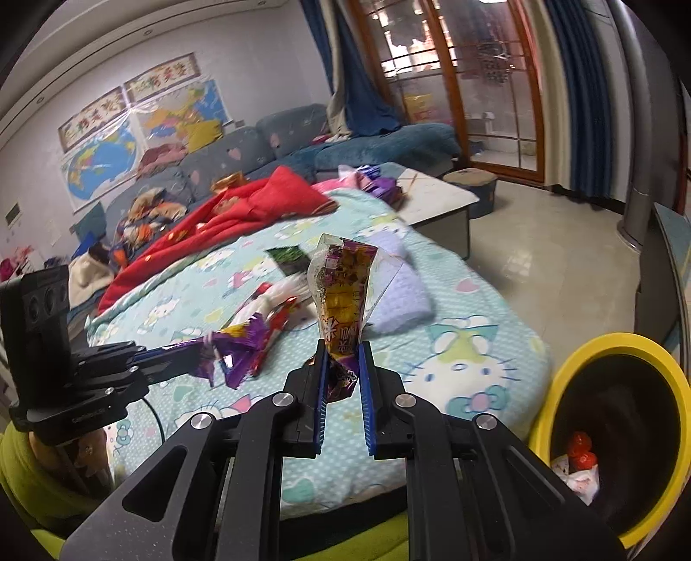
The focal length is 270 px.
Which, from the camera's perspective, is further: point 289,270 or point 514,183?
point 514,183

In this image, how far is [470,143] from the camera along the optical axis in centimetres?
200.5

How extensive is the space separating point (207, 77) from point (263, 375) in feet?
10.850

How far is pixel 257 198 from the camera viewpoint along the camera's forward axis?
0.602 meters

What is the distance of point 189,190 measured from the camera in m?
2.127

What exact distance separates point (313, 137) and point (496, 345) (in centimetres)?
303.0

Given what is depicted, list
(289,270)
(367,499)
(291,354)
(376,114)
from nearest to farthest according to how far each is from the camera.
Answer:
(367,499) < (291,354) < (289,270) < (376,114)

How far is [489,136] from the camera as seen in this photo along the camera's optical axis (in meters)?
1.811

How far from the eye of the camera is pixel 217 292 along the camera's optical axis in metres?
0.424

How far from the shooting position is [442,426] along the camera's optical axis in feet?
0.214

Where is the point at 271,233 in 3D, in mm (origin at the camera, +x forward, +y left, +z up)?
(563, 160, 110)

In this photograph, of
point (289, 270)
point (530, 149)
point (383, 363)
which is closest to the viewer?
point (383, 363)

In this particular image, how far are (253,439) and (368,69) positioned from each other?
299.0cm

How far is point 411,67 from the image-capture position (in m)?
1.850

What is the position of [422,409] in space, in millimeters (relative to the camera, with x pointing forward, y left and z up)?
(74, -25, -39)

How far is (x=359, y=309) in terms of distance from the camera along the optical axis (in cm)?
11.8

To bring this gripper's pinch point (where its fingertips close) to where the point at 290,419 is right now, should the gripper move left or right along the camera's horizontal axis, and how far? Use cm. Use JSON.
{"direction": "left", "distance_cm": 1.7}

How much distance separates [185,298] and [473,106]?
8.169 ft

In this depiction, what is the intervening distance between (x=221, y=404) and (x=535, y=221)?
1.711 m

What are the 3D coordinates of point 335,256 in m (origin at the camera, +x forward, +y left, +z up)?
(0.116, 0.004, 0.012)

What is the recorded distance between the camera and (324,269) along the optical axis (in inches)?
4.59

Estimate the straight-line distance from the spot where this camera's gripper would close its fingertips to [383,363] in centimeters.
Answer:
11.4

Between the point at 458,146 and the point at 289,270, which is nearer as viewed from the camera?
the point at 289,270

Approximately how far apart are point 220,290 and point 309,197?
27.1 centimetres

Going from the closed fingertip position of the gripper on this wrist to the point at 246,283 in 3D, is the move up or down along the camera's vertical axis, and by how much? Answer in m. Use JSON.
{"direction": "up", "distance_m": 0.036}

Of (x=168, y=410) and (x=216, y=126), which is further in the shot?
(x=216, y=126)

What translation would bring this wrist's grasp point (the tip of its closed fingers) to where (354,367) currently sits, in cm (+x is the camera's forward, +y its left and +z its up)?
(-1.3, -0.4, -0.1)
